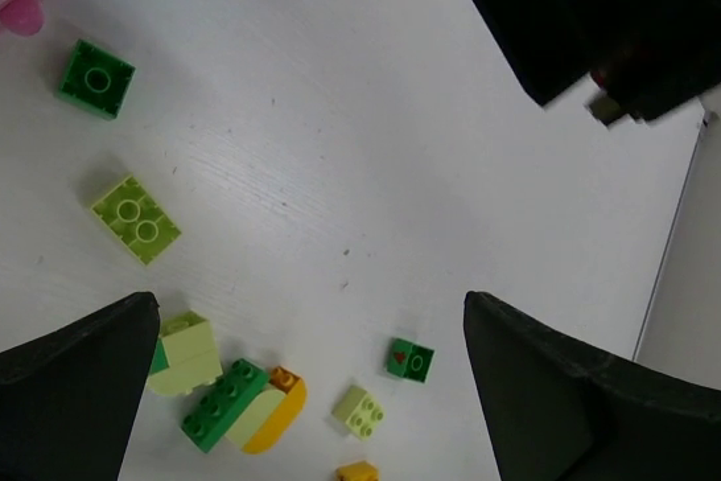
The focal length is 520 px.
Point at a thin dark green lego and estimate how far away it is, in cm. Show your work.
Pixel: (95, 81)
Edges: (85, 108), (108, 53)
Span in pixels = √((108 − 85)² + (108 − 53)²) = 60 px
True span ≈ 3.3 cm
Distance = focal length × true span ÷ span in pixels = 520 × 3.3 ÷ 60 = 28.6 cm
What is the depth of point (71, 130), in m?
0.293
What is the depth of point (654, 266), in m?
0.767
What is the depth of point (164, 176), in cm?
32.7
